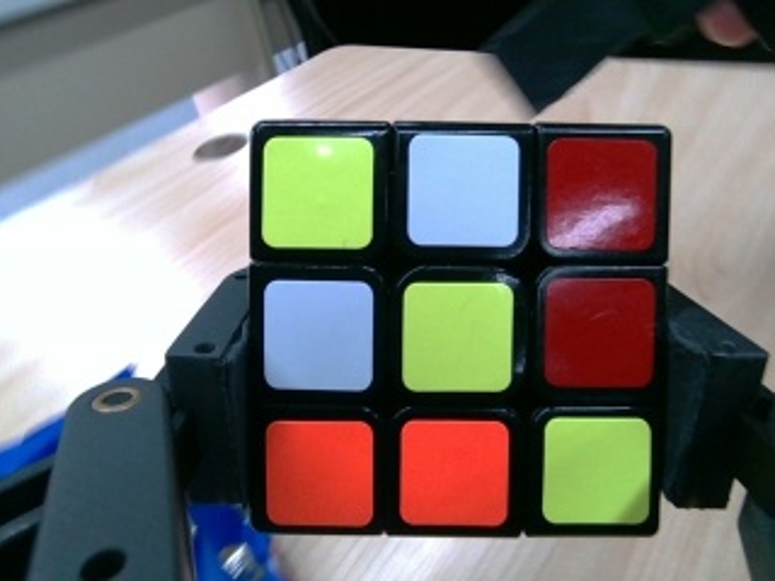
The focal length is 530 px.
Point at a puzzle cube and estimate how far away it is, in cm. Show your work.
Position in the image: (458, 328)
Endpoints: (250, 324), (664, 333)
Span in the image = √((664 − 250)² + (333 − 324)²) = 414 px
True span ≈ 6.2 cm
Distance from the camera = focal length × true span / span in the image = 530 × 6.2 / 414 = 7.9 cm
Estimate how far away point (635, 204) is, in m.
0.076
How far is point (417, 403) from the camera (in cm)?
7.8
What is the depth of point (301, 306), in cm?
7.9
